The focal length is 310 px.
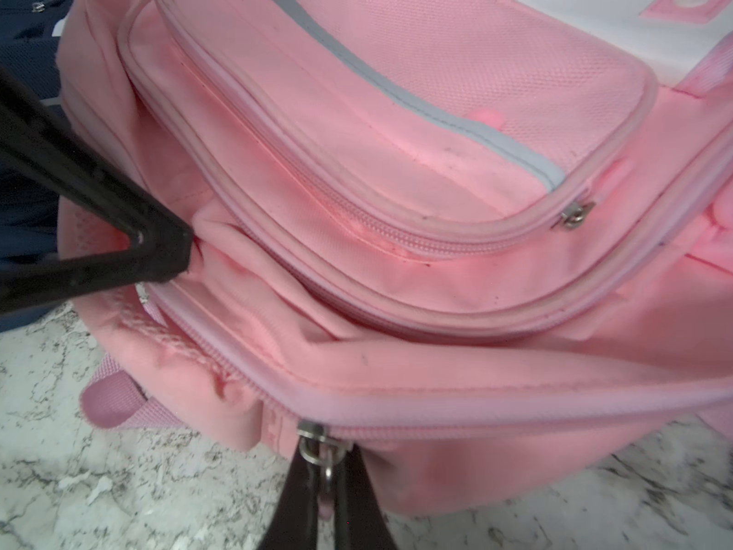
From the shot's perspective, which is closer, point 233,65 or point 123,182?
point 123,182

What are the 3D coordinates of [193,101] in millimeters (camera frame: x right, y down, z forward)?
(-66, -61, 109)

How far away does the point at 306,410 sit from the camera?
0.076 meters

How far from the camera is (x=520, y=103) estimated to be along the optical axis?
0.120 m

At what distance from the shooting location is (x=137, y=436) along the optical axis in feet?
0.465

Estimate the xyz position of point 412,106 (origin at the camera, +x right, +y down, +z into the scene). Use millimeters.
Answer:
(16, -58, 116)

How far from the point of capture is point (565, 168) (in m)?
0.109

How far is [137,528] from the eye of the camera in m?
0.126

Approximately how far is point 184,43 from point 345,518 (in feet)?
0.516

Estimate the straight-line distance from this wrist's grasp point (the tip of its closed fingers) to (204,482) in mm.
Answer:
84

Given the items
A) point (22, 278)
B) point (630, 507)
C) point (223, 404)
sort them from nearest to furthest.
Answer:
point (22, 278), point (223, 404), point (630, 507)

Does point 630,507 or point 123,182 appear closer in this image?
point 123,182

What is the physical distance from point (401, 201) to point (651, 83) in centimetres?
10.6

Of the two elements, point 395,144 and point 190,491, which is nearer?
point 395,144

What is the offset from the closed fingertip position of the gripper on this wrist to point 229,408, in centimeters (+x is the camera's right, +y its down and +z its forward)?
(-3.0, -1.2, -0.7)

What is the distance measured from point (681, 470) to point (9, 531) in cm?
28.9

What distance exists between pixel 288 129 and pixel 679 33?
17.4 centimetres

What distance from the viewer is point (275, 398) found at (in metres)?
0.079

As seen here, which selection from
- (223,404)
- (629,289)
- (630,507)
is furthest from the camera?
(630,507)

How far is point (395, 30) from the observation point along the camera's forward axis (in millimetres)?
133

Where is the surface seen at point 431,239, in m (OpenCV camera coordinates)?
(0.019, -0.010, 0.097)

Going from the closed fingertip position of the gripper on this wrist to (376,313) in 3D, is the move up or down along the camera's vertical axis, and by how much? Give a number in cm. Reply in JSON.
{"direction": "up", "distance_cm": 3.9}

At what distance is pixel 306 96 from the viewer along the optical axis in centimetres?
11.2

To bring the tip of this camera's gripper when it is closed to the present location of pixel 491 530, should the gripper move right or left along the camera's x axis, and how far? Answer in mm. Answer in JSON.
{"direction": "right", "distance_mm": 58}

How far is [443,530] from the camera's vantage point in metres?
0.126

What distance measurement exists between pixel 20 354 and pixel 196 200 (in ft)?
0.549

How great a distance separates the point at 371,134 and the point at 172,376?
99 mm
